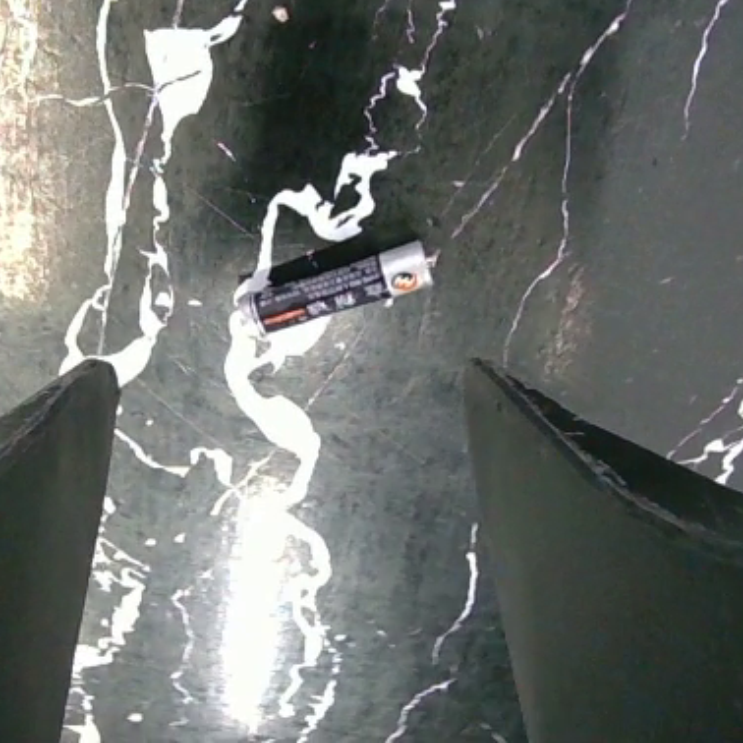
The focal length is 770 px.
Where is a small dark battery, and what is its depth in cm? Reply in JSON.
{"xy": [396, 272], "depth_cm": 16.2}
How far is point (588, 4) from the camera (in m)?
0.15
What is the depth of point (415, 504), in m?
0.20
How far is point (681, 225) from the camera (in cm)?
16.4
